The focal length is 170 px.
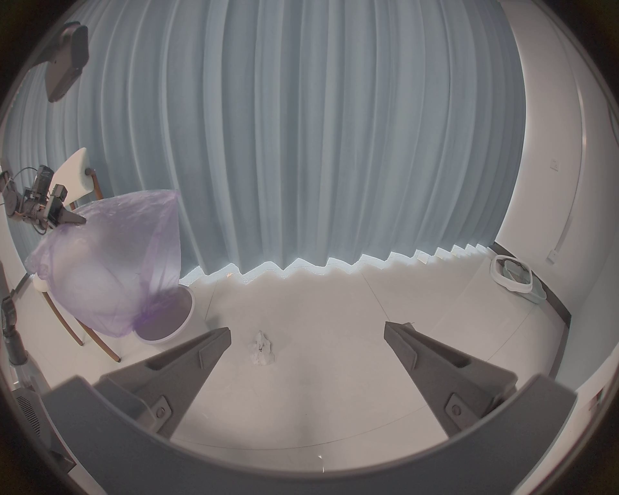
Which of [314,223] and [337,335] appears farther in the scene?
[314,223]

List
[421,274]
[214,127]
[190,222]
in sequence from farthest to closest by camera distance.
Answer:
[421,274] → [190,222] → [214,127]

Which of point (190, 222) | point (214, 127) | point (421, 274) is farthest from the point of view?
point (421, 274)

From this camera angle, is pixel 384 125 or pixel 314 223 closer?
pixel 384 125

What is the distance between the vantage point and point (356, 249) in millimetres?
874

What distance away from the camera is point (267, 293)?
770 millimetres

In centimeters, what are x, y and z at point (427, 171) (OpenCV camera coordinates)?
(55.1, -36.4, 63.9)

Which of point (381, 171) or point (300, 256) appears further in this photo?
point (300, 256)

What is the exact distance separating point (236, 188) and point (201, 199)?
0.179 meters

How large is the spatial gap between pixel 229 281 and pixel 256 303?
0.743 ft

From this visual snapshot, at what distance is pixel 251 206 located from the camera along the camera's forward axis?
0.684 metres

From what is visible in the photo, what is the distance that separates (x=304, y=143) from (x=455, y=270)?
1.107 metres

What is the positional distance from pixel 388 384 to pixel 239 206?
857 millimetres

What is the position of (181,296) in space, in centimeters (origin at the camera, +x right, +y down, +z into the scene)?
(-43.3, 15.8, 47.2)

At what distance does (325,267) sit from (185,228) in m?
0.745

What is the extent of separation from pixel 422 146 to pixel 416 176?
136 mm

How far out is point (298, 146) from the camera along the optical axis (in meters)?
0.572

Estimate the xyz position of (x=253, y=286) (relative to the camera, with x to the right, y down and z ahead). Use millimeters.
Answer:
(-279, 188, 801)

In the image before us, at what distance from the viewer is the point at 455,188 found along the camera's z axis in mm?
668

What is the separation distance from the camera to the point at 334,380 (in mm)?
451

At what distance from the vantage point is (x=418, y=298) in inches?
27.67

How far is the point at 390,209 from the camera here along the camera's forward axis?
75.4 cm

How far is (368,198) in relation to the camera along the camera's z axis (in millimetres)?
710
